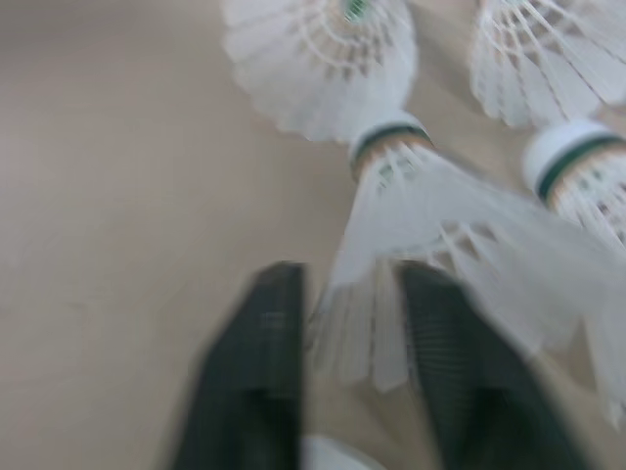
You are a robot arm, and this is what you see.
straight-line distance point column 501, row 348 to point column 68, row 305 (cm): 10.8
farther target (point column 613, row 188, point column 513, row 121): point column 513, row 121
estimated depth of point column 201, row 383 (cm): 6.3
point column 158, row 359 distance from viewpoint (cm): 9.6
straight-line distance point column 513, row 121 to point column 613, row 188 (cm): 3.8
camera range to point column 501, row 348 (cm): 6.5
